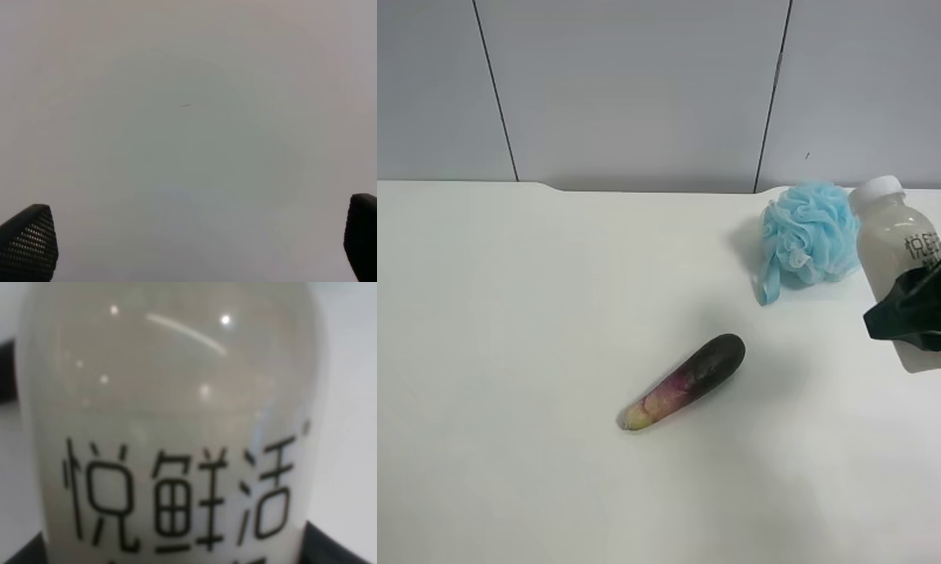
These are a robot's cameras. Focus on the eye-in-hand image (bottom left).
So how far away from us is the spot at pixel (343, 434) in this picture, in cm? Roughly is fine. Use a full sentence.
Seen from the camera, the spot at pixel (343, 434) lies at a depth of 27 centimeters.
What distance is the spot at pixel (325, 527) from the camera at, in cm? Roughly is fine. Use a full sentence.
The spot at pixel (325, 527) is at a depth of 26 centimeters.
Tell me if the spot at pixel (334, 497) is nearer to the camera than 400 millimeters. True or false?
True.
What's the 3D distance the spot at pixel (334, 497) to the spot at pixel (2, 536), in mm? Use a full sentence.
The 3D distance between the spot at pixel (334, 497) and the spot at pixel (2, 536) comes to 246 millimeters.
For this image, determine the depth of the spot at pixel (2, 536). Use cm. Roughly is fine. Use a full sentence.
The distance between the lens and the spot at pixel (2, 536) is 27 centimeters.
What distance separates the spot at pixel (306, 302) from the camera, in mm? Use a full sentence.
In camera coordinates, the spot at pixel (306, 302) has a depth of 272 millimeters.
